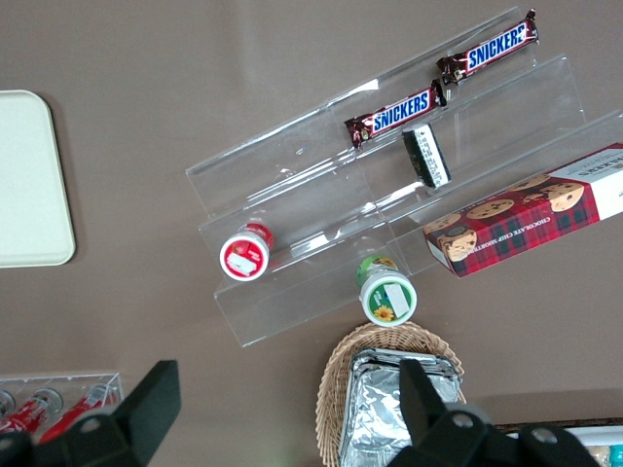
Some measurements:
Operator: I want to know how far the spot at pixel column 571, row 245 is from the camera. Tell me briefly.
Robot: Somewhere near 592mm.
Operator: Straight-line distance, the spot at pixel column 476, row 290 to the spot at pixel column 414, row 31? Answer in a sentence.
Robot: I get 391mm.
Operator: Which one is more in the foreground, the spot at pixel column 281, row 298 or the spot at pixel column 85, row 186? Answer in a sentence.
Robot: The spot at pixel column 281, row 298 is the nearer one.
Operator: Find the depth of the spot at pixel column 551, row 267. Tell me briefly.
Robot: About 600mm.
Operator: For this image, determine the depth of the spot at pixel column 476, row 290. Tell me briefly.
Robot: Approximately 608mm.
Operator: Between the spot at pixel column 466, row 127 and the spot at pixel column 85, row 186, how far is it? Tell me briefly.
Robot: Somewhere around 564mm.
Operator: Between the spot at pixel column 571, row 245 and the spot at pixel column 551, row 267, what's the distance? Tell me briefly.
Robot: 43mm
